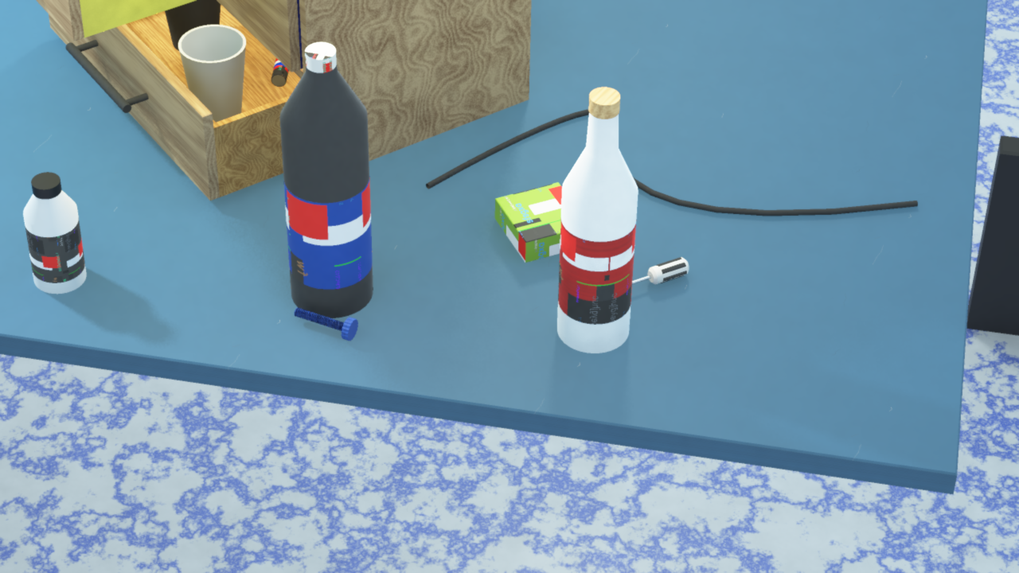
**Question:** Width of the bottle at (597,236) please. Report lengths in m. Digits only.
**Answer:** 0.07

